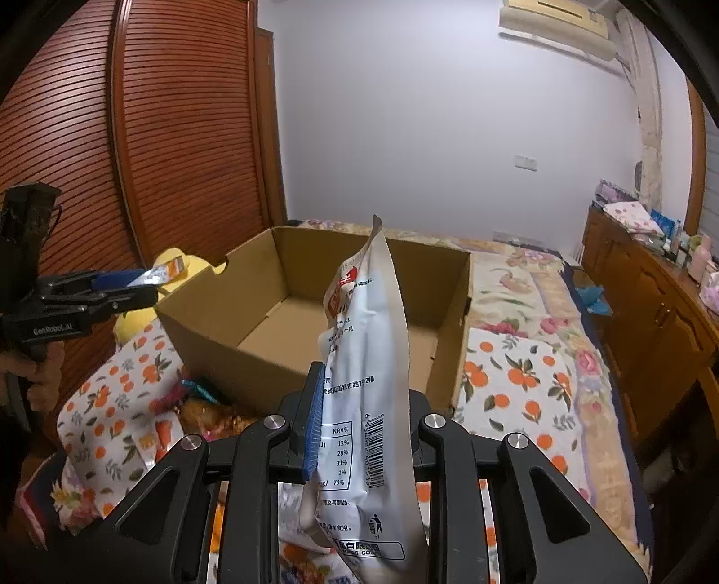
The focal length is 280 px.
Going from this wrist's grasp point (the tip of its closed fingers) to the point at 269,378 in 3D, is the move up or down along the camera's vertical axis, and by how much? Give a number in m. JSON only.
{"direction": "down", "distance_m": 0.025}

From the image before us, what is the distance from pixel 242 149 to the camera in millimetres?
1062

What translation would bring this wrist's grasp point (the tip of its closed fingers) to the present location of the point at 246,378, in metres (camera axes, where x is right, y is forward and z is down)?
(-0.094, 0.093, 0.034)

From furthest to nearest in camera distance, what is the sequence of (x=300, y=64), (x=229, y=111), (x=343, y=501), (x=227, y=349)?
1. (x=300, y=64)
2. (x=229, y=111)
3. (x=227, y=349)
4. (x=343, y=501)

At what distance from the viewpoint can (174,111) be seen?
66.1cm

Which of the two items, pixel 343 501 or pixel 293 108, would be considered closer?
pixel 343 501

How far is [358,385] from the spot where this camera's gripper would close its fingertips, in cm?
4.2

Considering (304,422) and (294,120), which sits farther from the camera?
(294,120)

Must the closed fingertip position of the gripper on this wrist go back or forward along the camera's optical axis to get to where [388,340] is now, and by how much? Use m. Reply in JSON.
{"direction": "back", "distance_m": 0.039}

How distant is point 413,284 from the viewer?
14.86 inches

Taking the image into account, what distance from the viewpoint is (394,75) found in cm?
148.2

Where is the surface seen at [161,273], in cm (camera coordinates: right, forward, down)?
(-16.6, 19.9, -2.2)

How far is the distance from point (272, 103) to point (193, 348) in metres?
2.273

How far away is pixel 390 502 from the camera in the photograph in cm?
6.1

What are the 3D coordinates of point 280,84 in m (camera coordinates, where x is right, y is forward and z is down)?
(-0.600, 1.741, -1.783)

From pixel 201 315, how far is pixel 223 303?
0.040 meters

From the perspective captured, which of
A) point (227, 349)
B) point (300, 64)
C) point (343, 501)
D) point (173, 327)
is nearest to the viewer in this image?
point (343, 501)

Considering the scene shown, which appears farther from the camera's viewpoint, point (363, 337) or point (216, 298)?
point (216, 298)

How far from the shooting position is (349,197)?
216.4cm

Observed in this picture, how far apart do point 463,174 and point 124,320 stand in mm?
2078

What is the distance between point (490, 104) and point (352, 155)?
1131 mm

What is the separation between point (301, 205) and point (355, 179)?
0.568 metres

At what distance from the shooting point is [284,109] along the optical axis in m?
1.872

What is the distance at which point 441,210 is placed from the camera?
196.2 cm

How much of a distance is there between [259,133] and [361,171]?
105.7 cm

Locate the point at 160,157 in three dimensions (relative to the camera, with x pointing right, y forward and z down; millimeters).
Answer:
(-658, 689, -483)

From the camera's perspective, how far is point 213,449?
6.8cm
